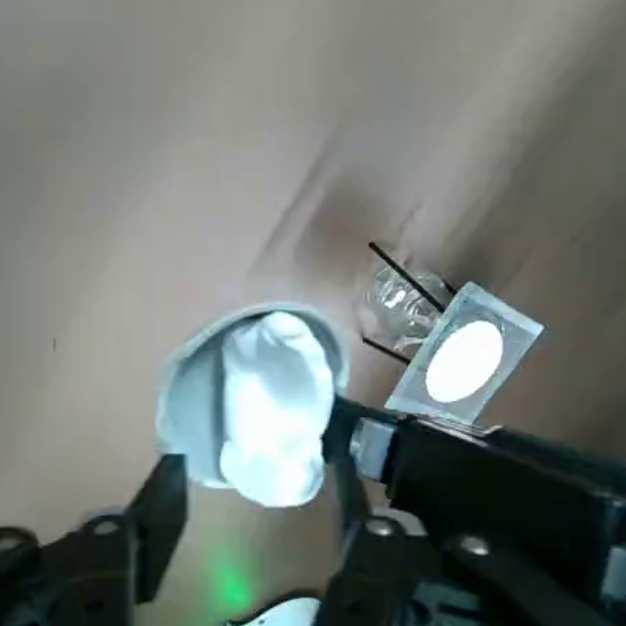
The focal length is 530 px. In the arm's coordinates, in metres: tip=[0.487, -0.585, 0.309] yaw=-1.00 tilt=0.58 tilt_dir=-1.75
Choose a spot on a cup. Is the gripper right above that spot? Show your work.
Cup: at (184, 371)
Spot straight below the gripper: (223, 413)
Offset right in the picture ≈ -0.008 m
Offset up in the picture ≈ 0.010 m
Picture right, in the arm's axes = (cos(yaw), sin(yaw)) = (cos(-1.00), sin(-1.00)) = (0.540, -0.841)
Picture up, in the arm's axes = (-sin(yaw), cos(yaw)) = (0.841, 0.540)
Move = offset right · picture right + offset up · picture up = -0.008 · (0.540, -0.841) + 0.010 · (0.841, 0.540) = (0.004, 0.012) m
New position = tip + move = (0.487, -0.585) + (0.004, 0.012) = (0.491, -0.573) m
Length of the move = √(0.004² + 0.012²) = 0.013 m
Lined up (within 0.02 m)? 0.013 < 0.02, so yes
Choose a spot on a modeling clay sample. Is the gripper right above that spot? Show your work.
Modeling clay sample: at (274, 407)
Spot straight below the gripper: (223, 413)
Offset right in the picture ≈ 0.015 m
Offset up in the picture ≈ 0.006 m
Picture right, in the arm's axes = (cos(yaw), sin(yaw)) = (cos(-1.00), sin(-1.00)) = (0.540, -0.841)
Picture up, in the arm's axes = (-sin(yaw), cos(yaw)) = (0.841, 0.540)
Move = offset right · picture right + offset up · picture up = 0.015 · (0.540, -0.841) + 0.006 · (0.841, 0.540) = (0.013, -0.009) m
New position = tip + move = (0.487, -0.585) + (0.013, -0.009) = (0.500, -0.594) m
Length of the move = √(0.013² + (-0.009)²) = 0.016 m
Lined up (within 0.02 m)? 0.016 < 0.02, so yes
